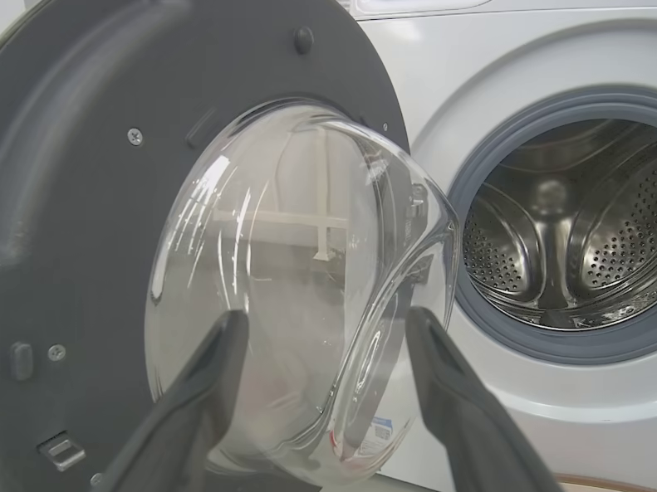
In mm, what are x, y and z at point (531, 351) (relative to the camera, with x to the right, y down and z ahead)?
(284, 148, 555)

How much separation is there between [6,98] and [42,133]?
1.7cm

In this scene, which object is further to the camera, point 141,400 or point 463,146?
point 463,146

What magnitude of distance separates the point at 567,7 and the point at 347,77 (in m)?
0.295

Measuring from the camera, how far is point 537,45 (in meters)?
0.455

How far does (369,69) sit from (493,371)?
0.451 metres

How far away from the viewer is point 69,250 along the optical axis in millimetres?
166

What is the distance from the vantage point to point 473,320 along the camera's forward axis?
56.6 cm

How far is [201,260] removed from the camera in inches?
7.67

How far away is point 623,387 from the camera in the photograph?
1.673 ft

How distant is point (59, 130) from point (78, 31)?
43 millimetres

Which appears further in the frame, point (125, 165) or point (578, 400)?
point (578, 400)

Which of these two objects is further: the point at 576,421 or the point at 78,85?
the point at 576,421

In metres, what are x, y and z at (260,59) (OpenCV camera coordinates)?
(-0.037, -0.102, 0.232)

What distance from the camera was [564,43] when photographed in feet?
1.466

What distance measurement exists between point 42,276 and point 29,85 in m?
0.074

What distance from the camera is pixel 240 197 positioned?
204mm

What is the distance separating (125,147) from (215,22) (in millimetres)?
80

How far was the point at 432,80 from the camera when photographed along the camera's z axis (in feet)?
1.663

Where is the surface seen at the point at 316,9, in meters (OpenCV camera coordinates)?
(-0.008, -0.147, 0.265)

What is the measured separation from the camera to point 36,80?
0.158 metres
